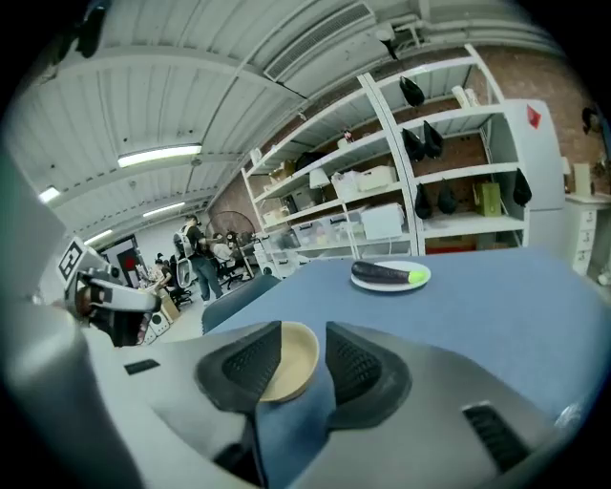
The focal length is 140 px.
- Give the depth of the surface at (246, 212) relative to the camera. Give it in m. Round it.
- 3.29 m
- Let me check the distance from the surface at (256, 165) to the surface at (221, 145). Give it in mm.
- 1379 mm
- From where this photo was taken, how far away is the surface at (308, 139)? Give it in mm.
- 1456 mm
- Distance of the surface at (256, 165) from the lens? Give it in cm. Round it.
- 172 cm
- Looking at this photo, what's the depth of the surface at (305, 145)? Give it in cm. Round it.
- 158 cm
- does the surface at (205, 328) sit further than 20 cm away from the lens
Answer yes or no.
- yes
